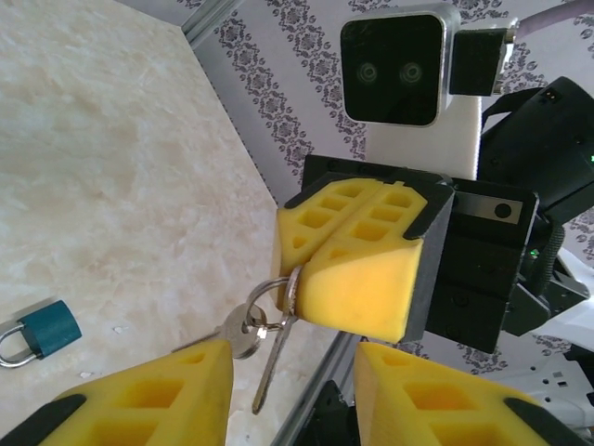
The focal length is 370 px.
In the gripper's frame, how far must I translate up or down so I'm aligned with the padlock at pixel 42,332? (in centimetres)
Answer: Down: 13 cm.
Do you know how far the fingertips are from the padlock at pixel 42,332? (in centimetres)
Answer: About 28 cm.
